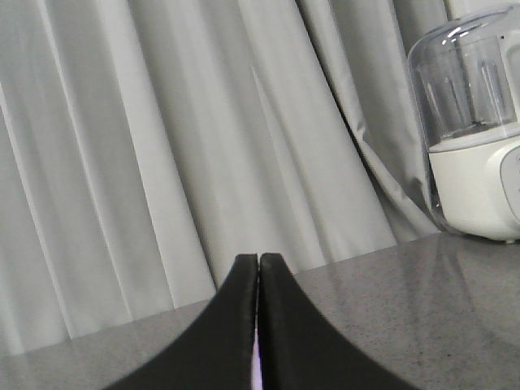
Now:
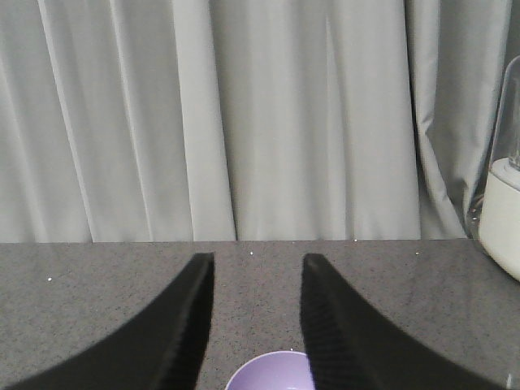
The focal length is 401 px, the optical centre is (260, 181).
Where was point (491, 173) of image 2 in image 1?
[430, 153]
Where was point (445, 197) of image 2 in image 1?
[404, 196]
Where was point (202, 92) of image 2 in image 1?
[155, 151]
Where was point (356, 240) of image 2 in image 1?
[336, 262]
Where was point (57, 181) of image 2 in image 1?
[28, 279]
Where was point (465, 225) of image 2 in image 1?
[435, 220]
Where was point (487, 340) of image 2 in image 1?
[476, 285]
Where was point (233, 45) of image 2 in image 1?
[175, 107]
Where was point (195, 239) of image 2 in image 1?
[176, 306]
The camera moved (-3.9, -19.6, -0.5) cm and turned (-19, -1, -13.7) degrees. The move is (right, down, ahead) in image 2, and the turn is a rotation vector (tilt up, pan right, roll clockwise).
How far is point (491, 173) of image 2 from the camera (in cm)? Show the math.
Same point in image 1: (430, 153)
Lens distortion: small
Corrected for the turn = (430, 153) rotated by (19, 1, 13.7) degrees = (468, 59)
Parallax in y = 59 − 173 = -114 px
Pixels from centre = 59 − 181 = -122 px
Depth = (focal length × move down − pixels from centre × move ahead) ÷ parallax = (401 × (-19.6) − (-122) × (-0.5)) ÷ (-114) = (-7859.6 − 61) ÷ (-114) = -7920.6 ÷ (-114) = 69.5 cm
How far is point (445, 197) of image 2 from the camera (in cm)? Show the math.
Same point in image 1: (404, 196)
Lens distortion: small
Corrected for the turn = (404, 196) rotated by (19, 1, 13.7) degrees = (425, 97)
Parallax in y = 97 − 197 = -100 px
Pixels from centre = 97 − 181 = -84 px
Depth = (focal length × move down − pixels from centre × move ahead) ÷ parallax = (401 × (-19.6) − (-84) × (-0.5)) ÷ (-100) = (-7859.6 − 42) ÷ (-100) = -7901.6 ÷ (-100) = 79.0 cm
